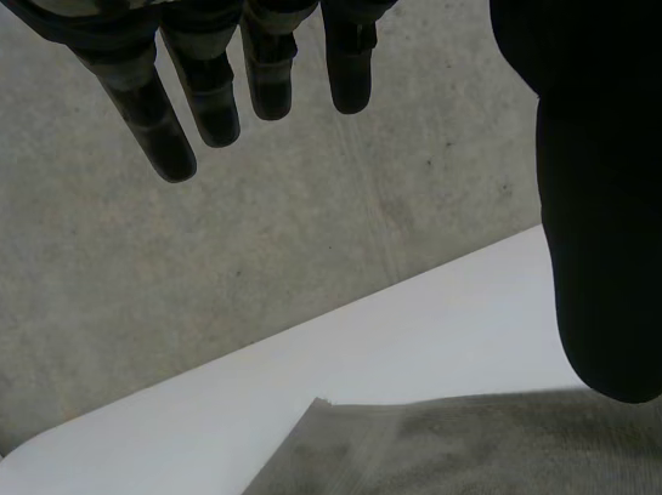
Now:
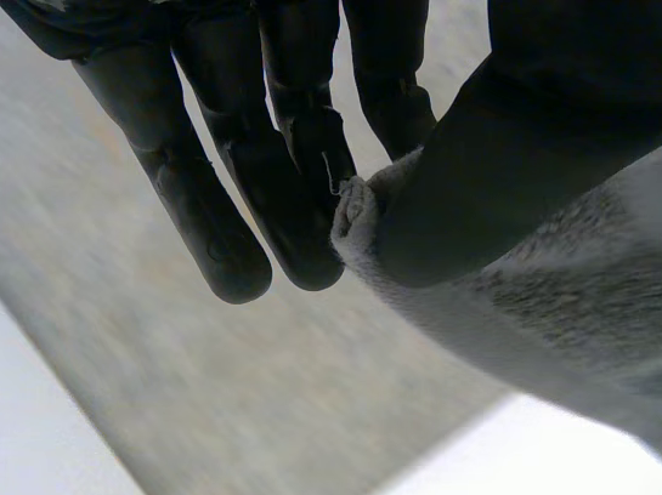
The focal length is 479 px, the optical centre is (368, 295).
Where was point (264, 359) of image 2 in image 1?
[86, 211]
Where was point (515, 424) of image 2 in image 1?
[330, 332]
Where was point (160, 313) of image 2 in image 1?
out of view
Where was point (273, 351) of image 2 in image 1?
[100, 205]
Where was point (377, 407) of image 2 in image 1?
[203, 289]
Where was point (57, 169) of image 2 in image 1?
out of view
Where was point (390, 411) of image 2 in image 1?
[216, 297]
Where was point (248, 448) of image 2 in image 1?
[50, 300]
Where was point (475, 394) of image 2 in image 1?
[304, 299]
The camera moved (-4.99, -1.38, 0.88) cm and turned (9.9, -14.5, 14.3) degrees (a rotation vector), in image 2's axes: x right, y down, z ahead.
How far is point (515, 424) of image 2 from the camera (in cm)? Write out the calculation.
In image 1: (330, 332)
Lens distortion: small
With the camera's turn undone = (330, 332) rotated by (-9.9, 14.5, -14.3) degrees = (473, 411)
Shift in x = 473 - 515 = -42 px
Pixels from centre = 473 - 368 = 105 px
Depth = (focal length · move right - pixels from centre · move ahead) / shift = (479 · (-4.99) - 105 · 0.88) / (-42) = (-2390.21 - 92.4) / (-42) = -2482.61 / (-42) = 59.1 cm
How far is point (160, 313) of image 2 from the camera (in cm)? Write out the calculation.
In image 1: out of view, so can't triangulate
Depth ≈ 61.3 cm
